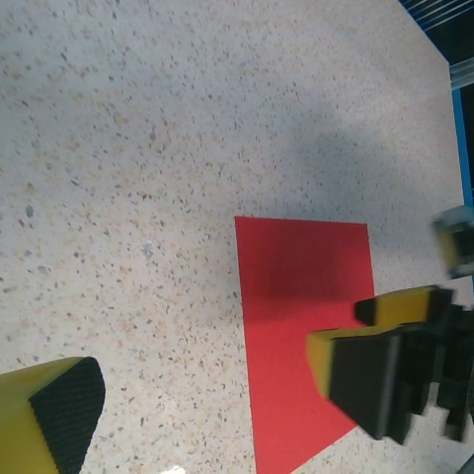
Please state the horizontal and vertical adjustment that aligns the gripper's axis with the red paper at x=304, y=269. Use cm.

1.7 cm to the right; 10.5 cm down

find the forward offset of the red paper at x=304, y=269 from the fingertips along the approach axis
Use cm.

21.9 cm

